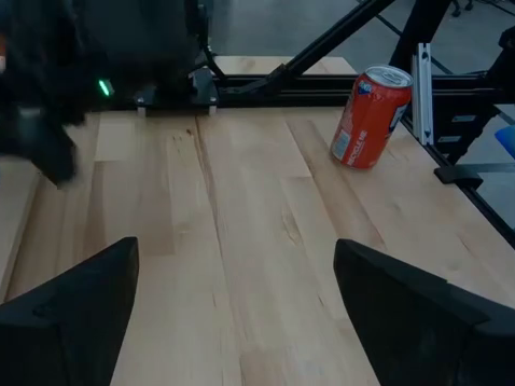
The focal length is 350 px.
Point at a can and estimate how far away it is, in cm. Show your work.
Location: (380, 92)
Edges: (353, 166), (392, 67)
Size in pixels = √((392 - 353)² + (166 - 67)²) = 106 px
Physical size ≈ 12.7 cm
Distance = focal length · physical size / size in pixels = 350 · 12.7 / 106 = 41.9 cm
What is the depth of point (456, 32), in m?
3.191
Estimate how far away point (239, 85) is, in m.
0.586
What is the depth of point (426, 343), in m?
0.070
